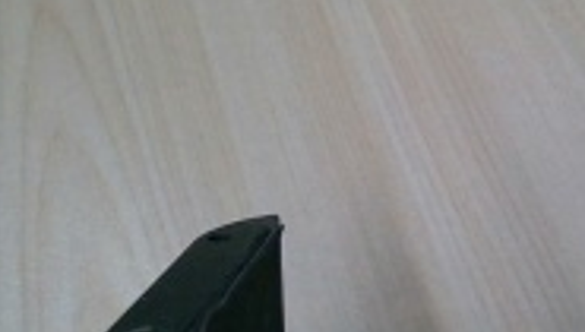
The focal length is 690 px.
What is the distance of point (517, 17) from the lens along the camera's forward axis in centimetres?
16.3

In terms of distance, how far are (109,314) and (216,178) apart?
0.036 m

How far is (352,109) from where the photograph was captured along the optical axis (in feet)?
0.526

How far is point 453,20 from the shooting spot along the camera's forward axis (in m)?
0.167

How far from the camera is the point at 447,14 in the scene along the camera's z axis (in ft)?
0.551

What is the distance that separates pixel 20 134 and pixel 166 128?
0.114ft

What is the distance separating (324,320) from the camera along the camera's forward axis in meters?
0.137

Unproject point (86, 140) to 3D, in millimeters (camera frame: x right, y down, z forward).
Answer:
(-46, -5, 172)

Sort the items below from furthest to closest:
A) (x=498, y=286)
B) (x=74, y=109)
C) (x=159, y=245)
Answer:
1. (x=74, y=109)
2. (x=159, y=245)
3. (x=498, y=286)

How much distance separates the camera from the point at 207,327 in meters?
0.072

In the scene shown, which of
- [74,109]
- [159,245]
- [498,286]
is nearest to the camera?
[498,286]

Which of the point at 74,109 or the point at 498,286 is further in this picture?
the point at 74,109

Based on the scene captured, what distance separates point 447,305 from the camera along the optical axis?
0.133 m

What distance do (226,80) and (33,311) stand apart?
0.215ft

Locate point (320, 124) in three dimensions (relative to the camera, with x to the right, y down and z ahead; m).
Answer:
(0.007, -0.009, 0.160)

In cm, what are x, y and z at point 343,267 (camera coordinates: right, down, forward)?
(1.1, 2.1, 14.2)

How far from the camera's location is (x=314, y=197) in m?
0.151

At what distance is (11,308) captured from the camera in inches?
6.07

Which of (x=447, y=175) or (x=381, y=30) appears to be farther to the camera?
(x=381, y=30)

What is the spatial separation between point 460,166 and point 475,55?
0.099ft

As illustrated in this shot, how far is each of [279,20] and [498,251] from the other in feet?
0.266

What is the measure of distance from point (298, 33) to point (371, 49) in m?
0.019

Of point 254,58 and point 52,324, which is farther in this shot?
point 254,58
